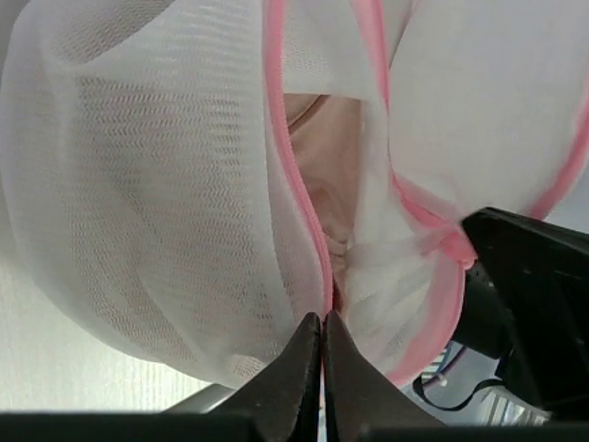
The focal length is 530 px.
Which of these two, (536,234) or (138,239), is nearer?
(138,239)

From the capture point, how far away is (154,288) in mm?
146

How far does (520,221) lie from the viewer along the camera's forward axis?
7.82 inches

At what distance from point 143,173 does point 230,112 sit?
0.088 feet

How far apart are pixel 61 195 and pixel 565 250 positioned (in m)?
0.165

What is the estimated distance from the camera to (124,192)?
0.455ft

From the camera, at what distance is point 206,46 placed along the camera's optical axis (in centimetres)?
13.1

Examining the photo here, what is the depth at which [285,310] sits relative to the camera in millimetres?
147

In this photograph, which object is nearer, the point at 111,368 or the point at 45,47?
the point at 45,47

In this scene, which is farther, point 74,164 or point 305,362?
point 74,164

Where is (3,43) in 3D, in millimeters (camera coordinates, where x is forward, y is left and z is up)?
(159, 83, 51)

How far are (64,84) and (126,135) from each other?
0.018m

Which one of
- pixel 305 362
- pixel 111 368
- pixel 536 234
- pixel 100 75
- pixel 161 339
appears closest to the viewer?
pixel 305 362

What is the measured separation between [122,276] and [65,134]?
3.9 cm

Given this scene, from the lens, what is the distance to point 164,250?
0.469ft

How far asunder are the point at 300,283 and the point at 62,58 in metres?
0.082

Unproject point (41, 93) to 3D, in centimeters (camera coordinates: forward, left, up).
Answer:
(13.5, 6.2, 3.1)

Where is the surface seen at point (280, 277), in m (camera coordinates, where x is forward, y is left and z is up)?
(0.144, 0.004, -0.016)

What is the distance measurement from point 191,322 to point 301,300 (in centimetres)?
3.2

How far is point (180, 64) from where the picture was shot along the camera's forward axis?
0.130 meters

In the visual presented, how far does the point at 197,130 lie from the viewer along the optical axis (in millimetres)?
134

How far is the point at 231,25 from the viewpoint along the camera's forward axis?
0.132 meters

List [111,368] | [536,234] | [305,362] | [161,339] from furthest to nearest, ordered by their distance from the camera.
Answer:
[111,368]
[536,234]
[161,339]
[305,362]
